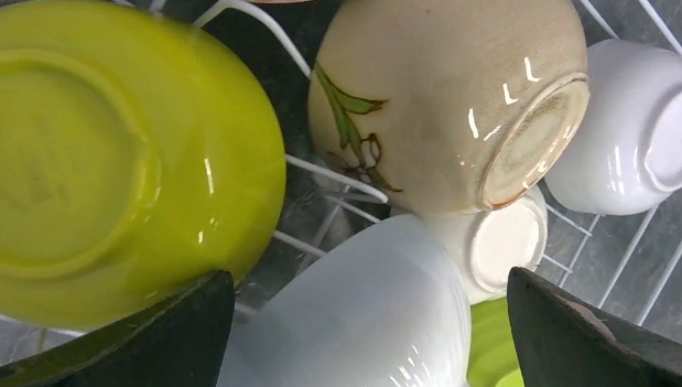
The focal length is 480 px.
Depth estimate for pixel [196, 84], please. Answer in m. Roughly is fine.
0.14 m
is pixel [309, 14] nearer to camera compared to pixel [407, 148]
no
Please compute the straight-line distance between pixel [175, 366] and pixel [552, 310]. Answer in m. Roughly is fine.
0.09 m
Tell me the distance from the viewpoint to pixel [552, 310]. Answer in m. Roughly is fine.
0.10 m
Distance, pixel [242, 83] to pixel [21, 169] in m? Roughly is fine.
0.07 m
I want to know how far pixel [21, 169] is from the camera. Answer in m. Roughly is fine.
0.13 m
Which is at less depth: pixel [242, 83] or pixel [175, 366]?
pixel [175, 366]
